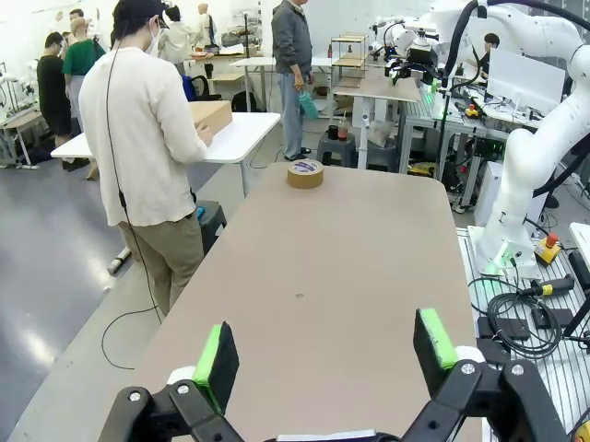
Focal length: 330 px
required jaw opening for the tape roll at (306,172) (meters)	0.104
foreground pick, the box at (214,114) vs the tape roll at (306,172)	tape roll
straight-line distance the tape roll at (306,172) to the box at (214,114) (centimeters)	63.4
